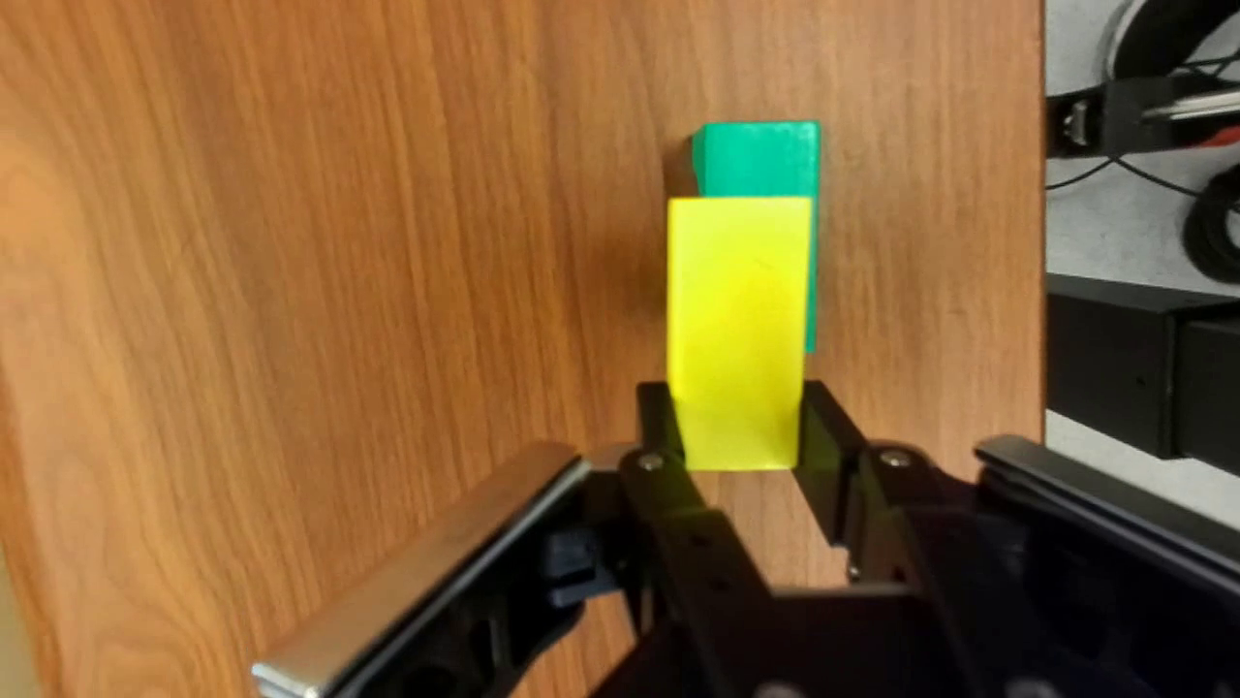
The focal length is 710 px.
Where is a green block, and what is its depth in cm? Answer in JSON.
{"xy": [756, 158], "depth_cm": 17.6}
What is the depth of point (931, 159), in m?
0.214
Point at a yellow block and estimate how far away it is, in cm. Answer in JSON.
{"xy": [738, 238], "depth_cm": 14.7}
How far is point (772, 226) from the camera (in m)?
0.147
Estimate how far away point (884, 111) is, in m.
0.211
